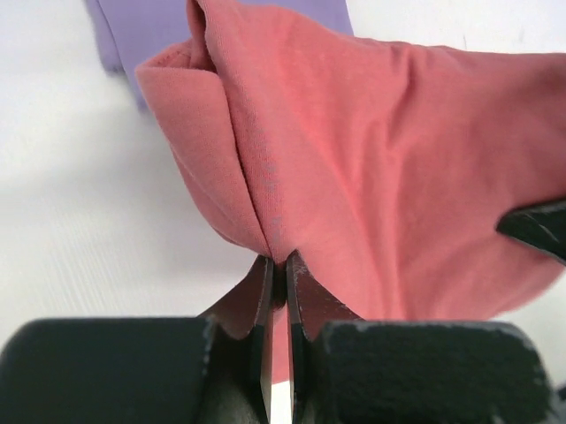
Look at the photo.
the spot at pixel (152,382) / the purple cloth @ (132,36) distance = 0.322 metres
the spot at pixel (483,97) → the spot at pixel (480,88) length = 0.005 metres
further back: the spot at pixel (483,97) or the spot at pixel (107,197) = the spot at pixel (107,197)
viewer distance to the purple cloth @ (132,36) = 0.284 metres
camera depth of the spot at pixel (152,382) = 0.031 metres
the spot at pixel (118,314) to the spot at pixel (57,245) straight line = 0.080 metres
distance the spot at pixel (65,76) to the spot at pixel (107,197) = 0.108 metres
farther from camera (the spot at pixel (57,245) vs the spot at pixel (480,88)) = the spot at pixel (57,245)
